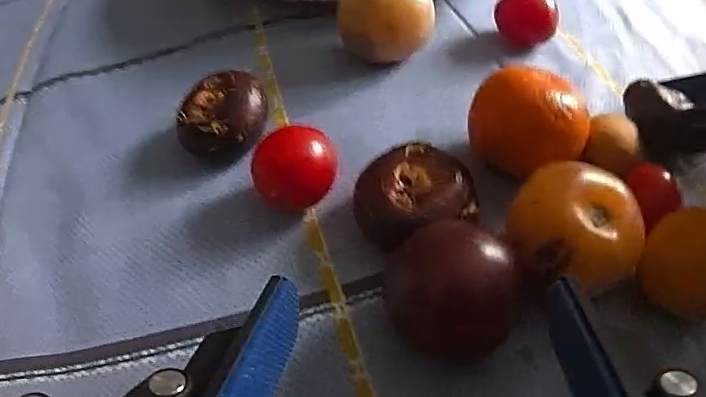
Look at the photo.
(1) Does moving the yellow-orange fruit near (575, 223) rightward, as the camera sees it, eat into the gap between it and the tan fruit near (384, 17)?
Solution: No.
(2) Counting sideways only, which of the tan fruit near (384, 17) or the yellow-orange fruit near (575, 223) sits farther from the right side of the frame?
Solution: The tan fruit.
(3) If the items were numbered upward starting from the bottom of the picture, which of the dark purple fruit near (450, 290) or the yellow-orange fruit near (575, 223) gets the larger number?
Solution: The yellow-orange fruit.
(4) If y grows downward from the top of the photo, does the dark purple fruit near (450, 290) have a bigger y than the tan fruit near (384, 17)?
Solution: Yes.
